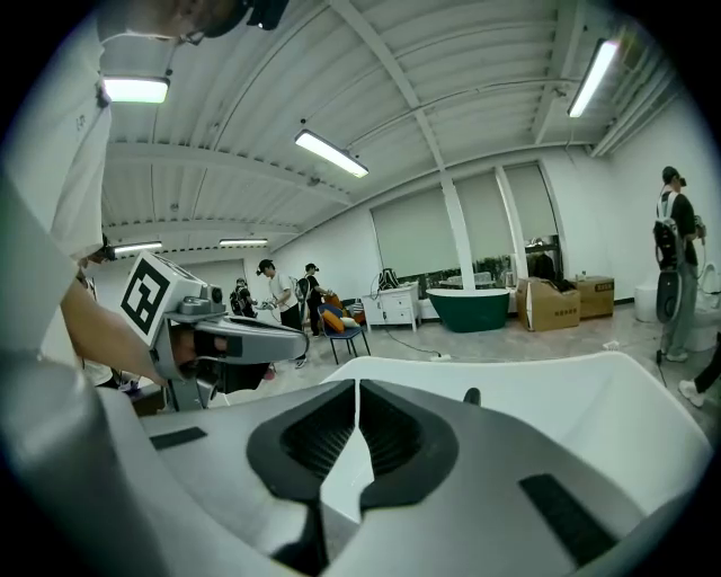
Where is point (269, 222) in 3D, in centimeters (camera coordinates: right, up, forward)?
(-212.4, 164.7, 356.6)

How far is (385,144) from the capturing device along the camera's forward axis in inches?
74.68

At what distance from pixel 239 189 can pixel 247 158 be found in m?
0.736

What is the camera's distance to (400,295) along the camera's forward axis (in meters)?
2.788

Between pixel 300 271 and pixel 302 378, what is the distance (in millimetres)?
3316

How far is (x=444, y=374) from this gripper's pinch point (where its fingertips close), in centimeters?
80.4

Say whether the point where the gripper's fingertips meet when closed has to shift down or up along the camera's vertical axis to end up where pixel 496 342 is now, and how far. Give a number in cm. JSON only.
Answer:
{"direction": "down", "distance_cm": 56.1}

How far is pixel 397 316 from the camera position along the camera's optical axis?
288.9cm

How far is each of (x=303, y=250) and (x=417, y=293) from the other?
3.163 meters

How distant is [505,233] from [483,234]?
0.371 m

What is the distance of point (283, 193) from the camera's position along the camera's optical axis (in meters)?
2.566

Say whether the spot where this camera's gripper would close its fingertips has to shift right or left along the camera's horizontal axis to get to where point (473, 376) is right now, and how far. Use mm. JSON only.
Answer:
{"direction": "right", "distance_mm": 516}

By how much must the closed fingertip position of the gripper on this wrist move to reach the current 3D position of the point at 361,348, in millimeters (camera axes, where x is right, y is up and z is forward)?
(22, -806, 2410)

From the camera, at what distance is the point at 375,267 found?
11.608ft

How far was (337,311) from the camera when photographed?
2.309m

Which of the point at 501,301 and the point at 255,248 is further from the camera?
the point at 255,248

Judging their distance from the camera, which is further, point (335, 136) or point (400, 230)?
point (400, 230)

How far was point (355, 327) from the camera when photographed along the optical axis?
7.261 feet

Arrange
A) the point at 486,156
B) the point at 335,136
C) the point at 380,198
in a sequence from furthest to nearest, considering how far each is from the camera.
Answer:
the point at 380,198 → the point at 486,156 → the point at 335,136

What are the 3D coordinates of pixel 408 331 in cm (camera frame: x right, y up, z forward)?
(83.8, -68.5, 285.0)

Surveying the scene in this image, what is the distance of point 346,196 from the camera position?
10.048 feet

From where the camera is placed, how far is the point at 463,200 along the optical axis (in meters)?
2.506

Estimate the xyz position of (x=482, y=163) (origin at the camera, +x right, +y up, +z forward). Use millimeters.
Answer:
(2052, 2153, 2072)

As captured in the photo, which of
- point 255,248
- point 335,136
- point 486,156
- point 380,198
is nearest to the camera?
point 335,136

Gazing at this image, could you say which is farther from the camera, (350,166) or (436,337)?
(436,337)

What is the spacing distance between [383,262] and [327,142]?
2.441 meters

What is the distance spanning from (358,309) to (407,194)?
251.8 cm
